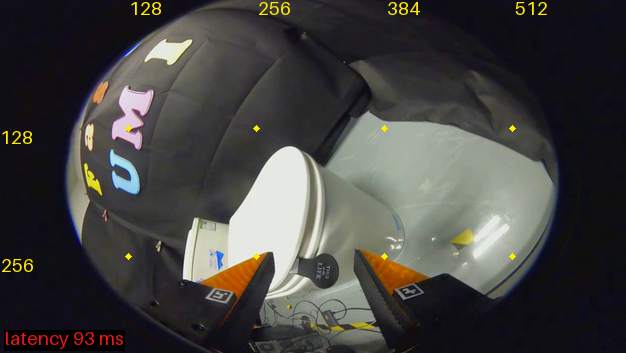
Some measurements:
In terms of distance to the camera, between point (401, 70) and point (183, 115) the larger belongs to point (183, 115).
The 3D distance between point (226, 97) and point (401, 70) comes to 76.5 cm.
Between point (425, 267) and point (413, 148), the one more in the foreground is point (425, 267).
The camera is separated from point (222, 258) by 44.4 cm.
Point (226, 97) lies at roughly 59.0 cm from the camera.
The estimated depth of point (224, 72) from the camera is 50.3 cm.
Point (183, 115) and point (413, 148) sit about 103.9 cm from each other.
